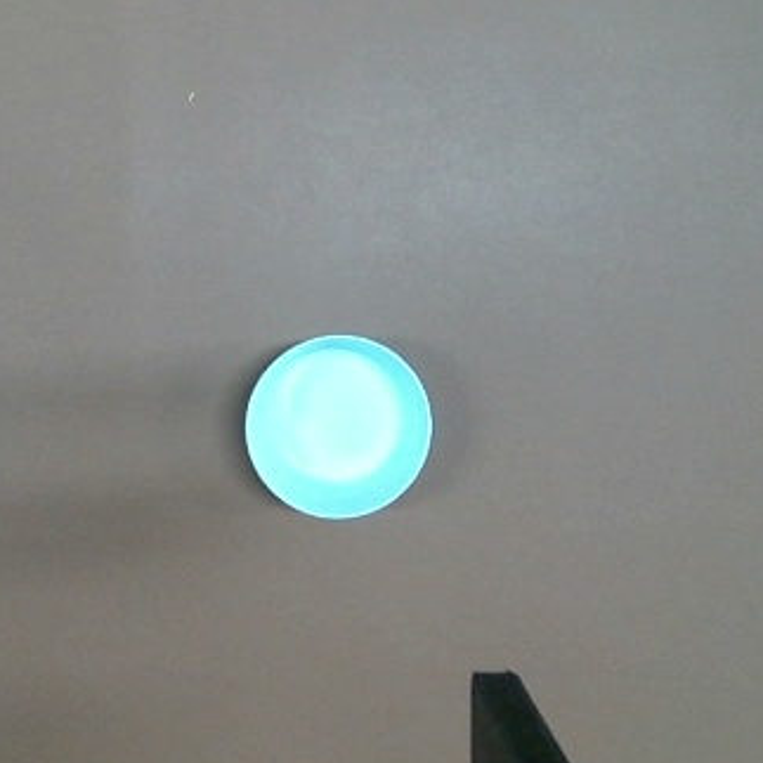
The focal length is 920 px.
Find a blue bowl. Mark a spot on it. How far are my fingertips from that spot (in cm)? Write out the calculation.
Where the fingertips would meet: pixel (203, 690), depth ≈ 16.4 cm
Blue bowl: pixel (338, 412), depth ≈ 61.0 cm
Ahead = object depth - fingertip depth = 61.0 - 16.4 = 44.6 cm
Right of the fingertips ≈ 6.1 cm
Down from the fingertips ≈ -2.4 cm
Distance = √(ahead² + right² + down²) = √(44.6² + 6.1² + (-2.4)²) = 45.1 cm
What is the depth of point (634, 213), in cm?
60.3
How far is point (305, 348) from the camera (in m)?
0.600
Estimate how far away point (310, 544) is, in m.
0.625
